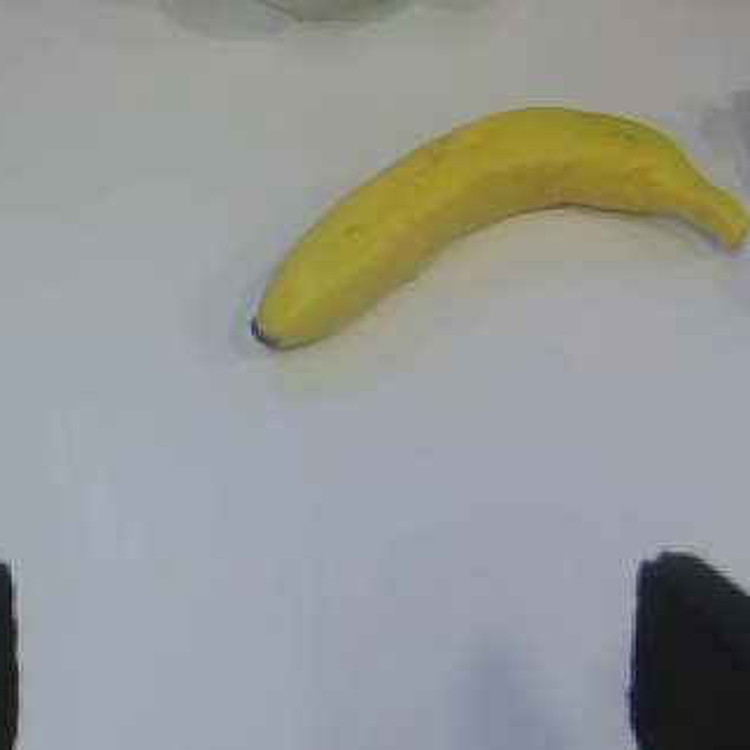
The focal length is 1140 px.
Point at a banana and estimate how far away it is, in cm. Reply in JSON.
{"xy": [522, 161], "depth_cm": 45.2}
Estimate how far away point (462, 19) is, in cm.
56.2
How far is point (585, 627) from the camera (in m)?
0.365
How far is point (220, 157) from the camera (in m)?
0.502
